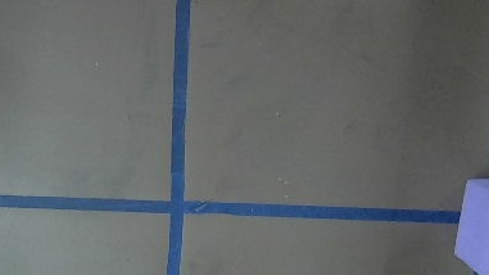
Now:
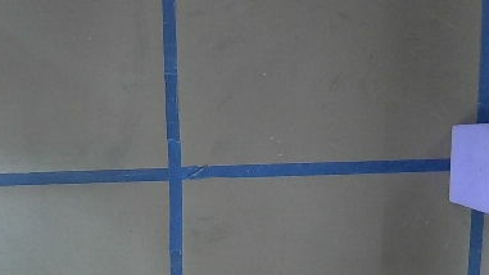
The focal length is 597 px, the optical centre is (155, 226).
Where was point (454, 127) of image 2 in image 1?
[469, 182]
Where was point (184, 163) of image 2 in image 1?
[187, 198]
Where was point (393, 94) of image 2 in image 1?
[409, 143]
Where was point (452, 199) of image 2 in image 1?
[457, 254]
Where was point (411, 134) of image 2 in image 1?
[423, 184]
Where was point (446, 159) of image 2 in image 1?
[455, 212]
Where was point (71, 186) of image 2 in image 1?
[70, 212]
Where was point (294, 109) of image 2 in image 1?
[305, 151]
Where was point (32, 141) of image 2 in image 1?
[32, 165]
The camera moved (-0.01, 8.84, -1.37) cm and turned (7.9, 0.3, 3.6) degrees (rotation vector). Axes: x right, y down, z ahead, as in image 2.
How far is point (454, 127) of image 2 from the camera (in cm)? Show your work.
Match in image 1: (469, 182)
Lens distortion: small
Without the rotation = (469, 182) rotated by (-7.9, -0.3, -3.6) degrees = (463, 245)
Disparity in y = 245 − 127 = 118 px
Pixels from centre = 245 − 226 = 19 px
Depth = (focal length × move down − pixels from centre × move ahead) ÷ disparity = (597 × 8.84 − 19 × (-1.37)) ÷ 118 = (5277.48 − (-26.03)) ÷ 118 = 5303.51 ÷ 118 = 44.9 cm
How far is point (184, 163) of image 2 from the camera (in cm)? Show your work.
Match in image 1: (187, 198)
Lens distortion: small
Without the rotation = (187, 198) rotated by (-7.9, -0.3, -3.6) degrees = (185, 279)
Disparity in y = 279 − 163 = 116 px
Pixels from centre = 279 − 226 = 53 px
Depth = (focal length × move down − pixels from centre × move ahead) ÷ disparity = (597 × 8.84 − 53 × (-1.37)) ÷ 116 = (5277.48 − (-72.61)) ÷ 116 = 5350.09 ÷ 116 = 46.1 cm
